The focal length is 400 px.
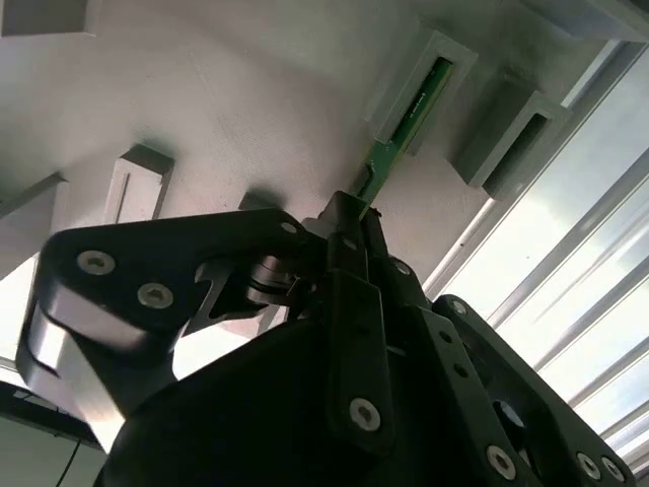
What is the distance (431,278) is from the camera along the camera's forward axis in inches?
7.56

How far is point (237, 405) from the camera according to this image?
65mm

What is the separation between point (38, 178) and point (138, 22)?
79mm

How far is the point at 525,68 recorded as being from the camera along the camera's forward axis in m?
0.138

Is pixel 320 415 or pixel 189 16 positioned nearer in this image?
pixel 320 415

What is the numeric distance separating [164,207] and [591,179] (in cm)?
17.7

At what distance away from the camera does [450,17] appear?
131mm

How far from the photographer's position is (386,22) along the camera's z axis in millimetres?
132

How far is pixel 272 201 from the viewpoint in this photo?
6.47 inches

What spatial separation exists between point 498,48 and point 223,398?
0.137m

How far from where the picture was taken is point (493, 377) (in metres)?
0.106

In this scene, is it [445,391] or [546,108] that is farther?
[546,108]

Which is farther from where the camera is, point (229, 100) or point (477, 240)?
point (477, 240)

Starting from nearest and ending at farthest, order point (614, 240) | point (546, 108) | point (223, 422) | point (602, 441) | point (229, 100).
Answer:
point (223, 422) < point (602, 441) < point (546, 108) < point (229, 100) < point (614, 240)

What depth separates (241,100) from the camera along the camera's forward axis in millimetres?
145

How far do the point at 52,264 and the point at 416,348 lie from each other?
0.077 m

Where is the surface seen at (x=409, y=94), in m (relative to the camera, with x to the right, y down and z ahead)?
(0.026, -0.044, 0.122)

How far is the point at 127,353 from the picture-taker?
0.071 meters

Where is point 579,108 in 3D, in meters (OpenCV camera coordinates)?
(0.097, -0.050, 0.150)

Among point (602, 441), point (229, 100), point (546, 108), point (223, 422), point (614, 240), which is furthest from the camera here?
point (614, 240)

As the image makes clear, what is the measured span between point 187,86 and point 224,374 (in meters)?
0.112

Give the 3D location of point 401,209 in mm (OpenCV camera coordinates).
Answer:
(32, -13, 165)

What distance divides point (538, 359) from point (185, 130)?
21.2 cm
